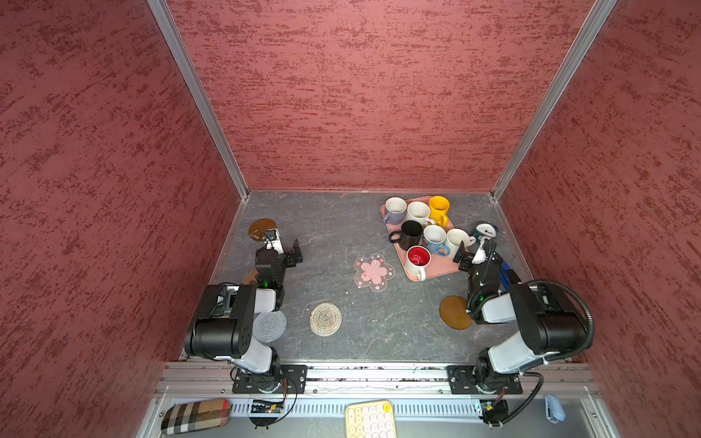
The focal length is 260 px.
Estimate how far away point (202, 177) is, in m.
0.955
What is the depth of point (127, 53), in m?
0.643
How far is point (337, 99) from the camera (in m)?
0.913
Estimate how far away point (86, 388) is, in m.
0.555
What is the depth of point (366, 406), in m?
0.706
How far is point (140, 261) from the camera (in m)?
0.687
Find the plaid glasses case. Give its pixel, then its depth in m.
(187, 415), 0.681 m
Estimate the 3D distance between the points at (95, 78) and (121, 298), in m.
0.494
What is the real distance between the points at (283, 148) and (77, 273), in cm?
72.4
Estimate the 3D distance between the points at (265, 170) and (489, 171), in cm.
100.1
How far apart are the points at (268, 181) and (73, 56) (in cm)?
73.8
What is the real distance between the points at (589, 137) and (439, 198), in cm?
49.3
